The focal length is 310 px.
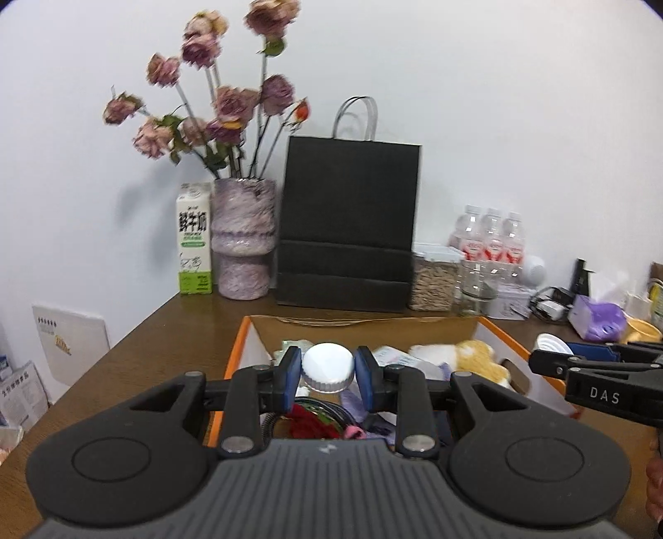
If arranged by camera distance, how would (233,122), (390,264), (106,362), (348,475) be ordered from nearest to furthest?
(348,475) → (106,362) → (233,122) → (390,264)

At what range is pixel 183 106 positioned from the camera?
603 millimetres

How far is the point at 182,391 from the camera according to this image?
0.083 metres

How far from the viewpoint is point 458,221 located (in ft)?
2.197

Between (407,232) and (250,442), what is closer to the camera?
(250,442)

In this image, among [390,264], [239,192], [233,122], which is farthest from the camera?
[390,264]

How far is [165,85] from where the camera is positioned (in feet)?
1.427

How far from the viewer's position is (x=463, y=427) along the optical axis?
0.238 ft

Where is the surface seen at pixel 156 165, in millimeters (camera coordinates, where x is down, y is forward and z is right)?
(-280, 650, -430)

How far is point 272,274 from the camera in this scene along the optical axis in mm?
660

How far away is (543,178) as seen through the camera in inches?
25.16

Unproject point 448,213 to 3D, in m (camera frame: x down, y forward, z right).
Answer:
(-0.150, 0.676, 0.279)

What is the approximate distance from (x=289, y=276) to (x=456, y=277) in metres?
0.338

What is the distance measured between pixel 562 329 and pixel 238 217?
73.0 cm

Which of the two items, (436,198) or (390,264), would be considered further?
(436,198)

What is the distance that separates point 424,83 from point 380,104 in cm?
12.3

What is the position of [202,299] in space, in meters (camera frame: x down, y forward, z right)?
(0.046, 0.605, -0.263)

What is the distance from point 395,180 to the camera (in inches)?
21.61

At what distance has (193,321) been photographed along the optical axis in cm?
50.7

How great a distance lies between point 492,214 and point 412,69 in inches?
15.40

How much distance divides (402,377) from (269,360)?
0.321 m

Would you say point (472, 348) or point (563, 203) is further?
point (563, 203)

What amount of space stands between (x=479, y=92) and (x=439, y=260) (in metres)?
0.440
